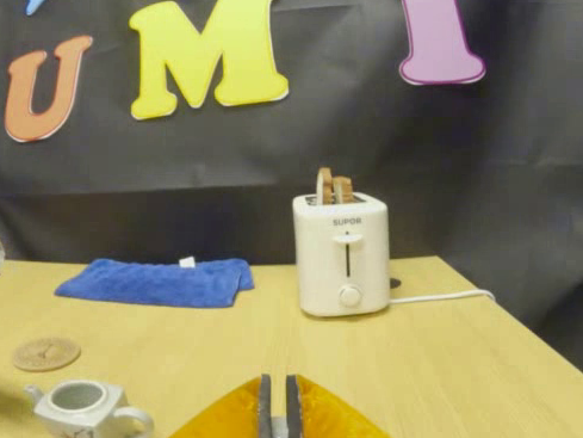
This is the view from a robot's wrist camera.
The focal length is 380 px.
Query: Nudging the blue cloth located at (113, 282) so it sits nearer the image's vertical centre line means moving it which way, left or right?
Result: right
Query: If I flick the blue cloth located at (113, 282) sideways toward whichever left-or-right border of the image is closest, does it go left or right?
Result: left
